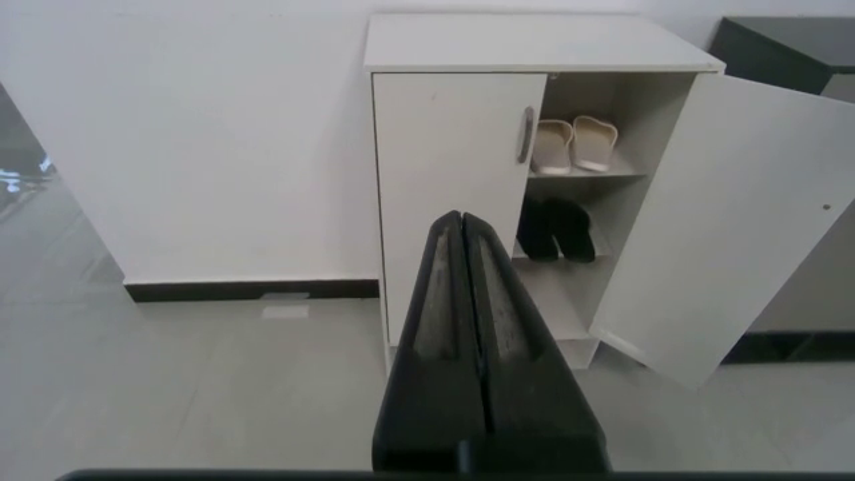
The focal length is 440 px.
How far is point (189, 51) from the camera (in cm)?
74.4
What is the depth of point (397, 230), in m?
0.719
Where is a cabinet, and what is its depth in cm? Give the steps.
Position in the image: (536, 39)
Edges: (378, 165), (833, 223)
Span in the image = sqrt((833 - 378)**2 + (223 - 165)**2) = 459 px
True span ~ 61.7 cm
Depth = focal length * true span / span in the image = 440 * 61.7 / 459 = 59.1 cm
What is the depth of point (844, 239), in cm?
78.2
